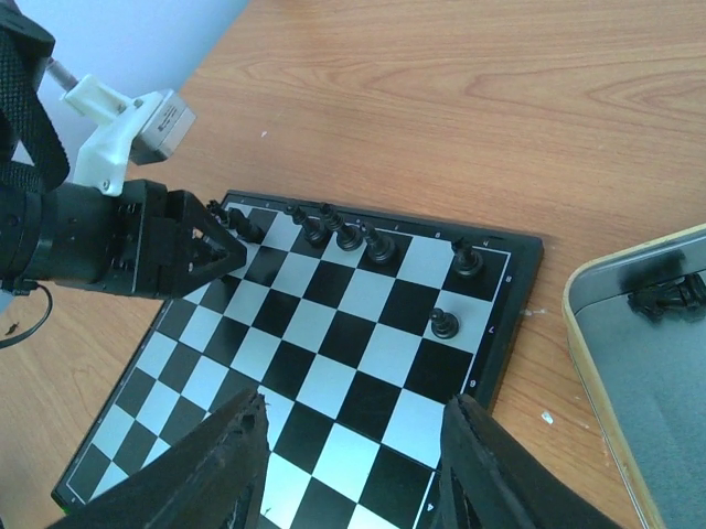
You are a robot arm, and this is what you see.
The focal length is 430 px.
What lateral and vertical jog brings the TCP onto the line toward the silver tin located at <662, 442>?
13.9 cm to the right / 9.0 cm down
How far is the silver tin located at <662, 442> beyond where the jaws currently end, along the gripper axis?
6.7 cm
